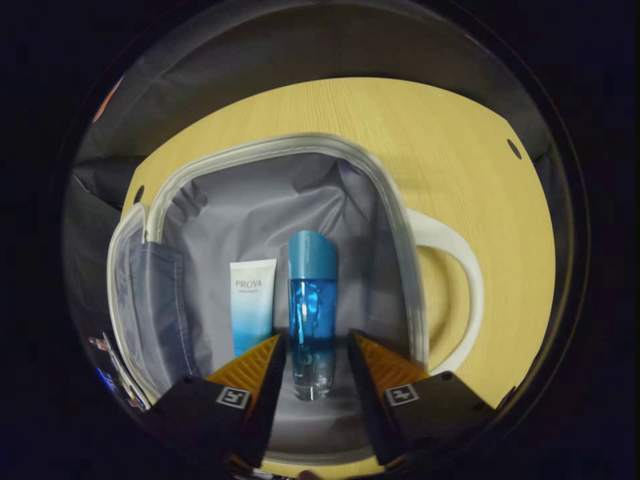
Q: More than 80 mm between the camera and pixel (309, 261)?
A: yep
Q: What's the camera depth reading for pixel (226, 377)? Report lengths in millimeters. A rough figure will do. Number only.
A: 74
Q: Which is the more distant of pixel (497, 274) and pixel (449, 149)?
A: pixel (449, 149)
Q: distance from camera to pixel (469, 205)? Report lengths in millimeters. A rough figure will do. Number only.
A: 190
